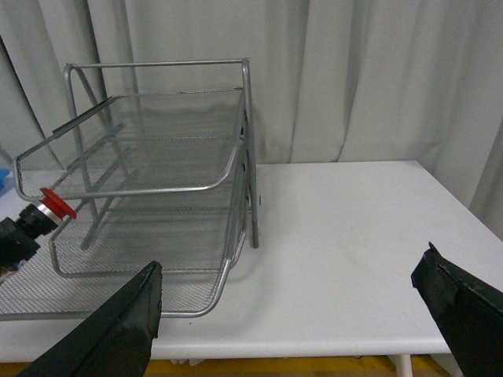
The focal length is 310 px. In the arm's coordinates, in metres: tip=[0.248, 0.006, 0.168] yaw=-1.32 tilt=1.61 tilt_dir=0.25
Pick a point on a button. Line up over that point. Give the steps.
Button: pixel (57, 204)
Going straight down, the gripper lands: below the image
Offset right in the image ≈ -0.194 m
Offset up in the image ≈ 0.175 m
Image right, in the arm's axes = (cos(yaw), sin(yaw)) = (cos(-1.32), sin(-1.32)) = (0.248, -0.969)
Image up, in the arm's axes = (-sin(yaw), cos(yaw)) = (0.969, 0.248)
Move = offset right × image right + offset up × image up = -0.194 × (0.248, -0.969) + 0.175 × (0.969, 0.248) = (0.121, 0.231) m
New position = tip + move = (0.248, 0.006) + (0.121, 0.231) = (0.369, 0.237) m
Length of the move = √(0.121² + 0.231²) = 0.261 m
Already lined up (within 0.02 m)? 0.261 ≥ 0.02, so no
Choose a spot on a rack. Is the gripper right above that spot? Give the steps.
Rack: pixel (235, 148)
Going straight down, the gripper lands: below the image
Offset right in the image ≈ -0.028 m
Offset up in the image ≈ 0.260 m
Image right, in the arm's axes = (cos(yaw), sin(yaw)) = (cos(-1.32), sin(-1.32)) = (0.248, -0.969)
Image up, in the arm's axes = (-sin(yaw), cos(yaw)) = (0.969, 0.248)
Move = offset right × image right + offset up × image up = -0.028 × (0.248, -0.969) + 0.260 × (0.969, 0.248) = (0.245, 0.092) m
New position = tip + move = (0.248, 0.006) + (0.245, 0.092) = (0.493, 0.098) m
Length of the move = √(0.245² + 0.092²) = 0.262 m
Lined up (within 0.02 m)? 0.262 ≥ 0.02, so no
